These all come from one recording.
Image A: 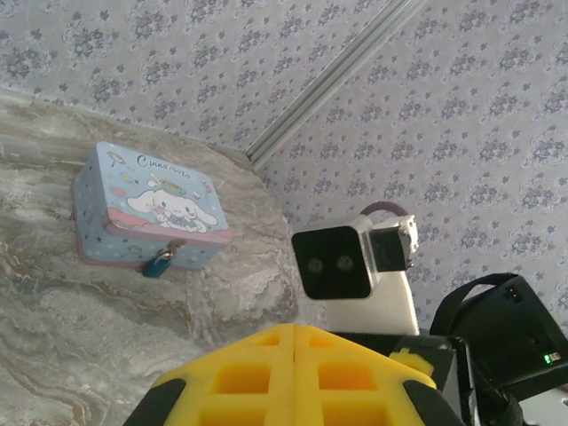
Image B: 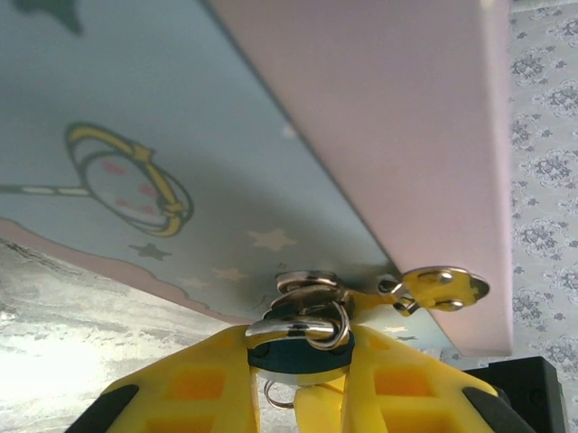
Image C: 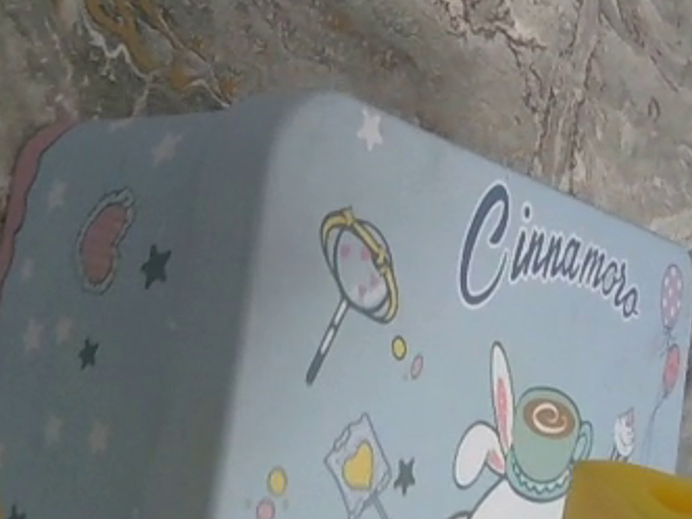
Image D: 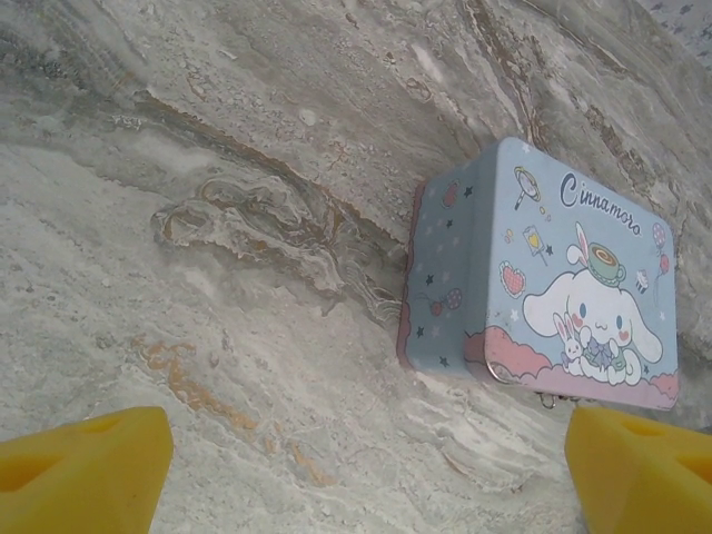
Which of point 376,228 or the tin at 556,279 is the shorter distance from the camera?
The tin at 556,279.

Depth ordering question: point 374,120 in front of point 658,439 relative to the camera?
No.

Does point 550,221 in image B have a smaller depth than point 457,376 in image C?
No.

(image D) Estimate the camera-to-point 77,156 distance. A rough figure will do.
Approx. 19 centimeters.

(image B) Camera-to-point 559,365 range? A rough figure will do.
Approx. 54 centimeters.

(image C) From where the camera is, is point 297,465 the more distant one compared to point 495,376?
No.

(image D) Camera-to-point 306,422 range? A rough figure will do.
Approx. 23 centimeters.

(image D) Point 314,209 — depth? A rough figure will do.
Approx. 25 centimeters.

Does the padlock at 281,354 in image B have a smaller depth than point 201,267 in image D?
Yes.

